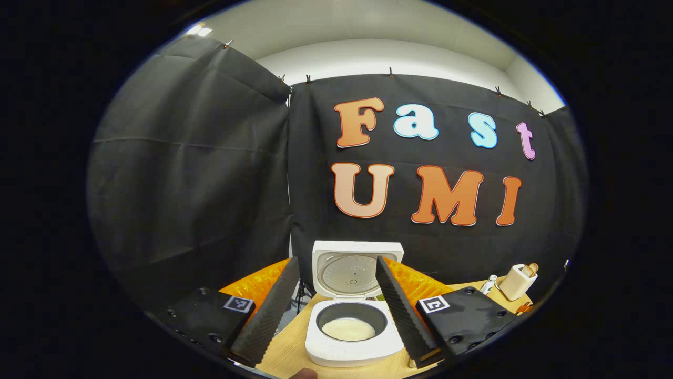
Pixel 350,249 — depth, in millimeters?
About 375 mm from the camera.
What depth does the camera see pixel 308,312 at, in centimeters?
Looks like 49.9 cm.
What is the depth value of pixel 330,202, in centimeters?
I'd say 90.6 cm.
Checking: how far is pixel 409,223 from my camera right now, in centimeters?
74.0 cm from the camera.
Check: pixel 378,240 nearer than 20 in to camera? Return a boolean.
false
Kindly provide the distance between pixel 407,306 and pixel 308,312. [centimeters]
Roughly 67.1 cm.
